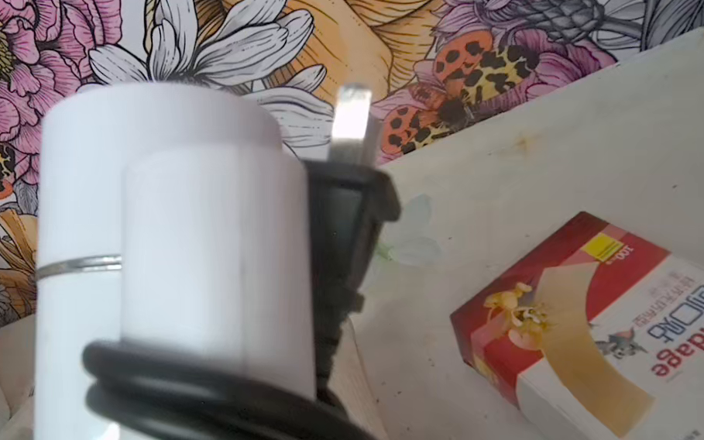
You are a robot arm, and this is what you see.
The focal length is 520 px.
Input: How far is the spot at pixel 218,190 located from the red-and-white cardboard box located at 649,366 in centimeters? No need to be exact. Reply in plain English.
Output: About 27 centimetres, straight-line.
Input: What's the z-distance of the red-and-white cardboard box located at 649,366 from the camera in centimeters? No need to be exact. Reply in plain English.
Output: About 29 centimetres.
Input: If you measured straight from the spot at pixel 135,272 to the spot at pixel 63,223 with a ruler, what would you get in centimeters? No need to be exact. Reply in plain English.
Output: It's about 3 centimetres.
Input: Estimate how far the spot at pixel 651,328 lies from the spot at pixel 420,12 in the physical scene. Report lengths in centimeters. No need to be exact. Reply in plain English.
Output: roughly 32 centimetres
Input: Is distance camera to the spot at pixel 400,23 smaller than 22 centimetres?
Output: No.
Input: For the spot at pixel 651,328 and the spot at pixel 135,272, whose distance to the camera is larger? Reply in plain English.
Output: The spot at pixel 651,328 lies farther out.
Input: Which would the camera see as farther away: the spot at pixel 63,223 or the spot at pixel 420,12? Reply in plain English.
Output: Looks like the spot at pixel 420,12.
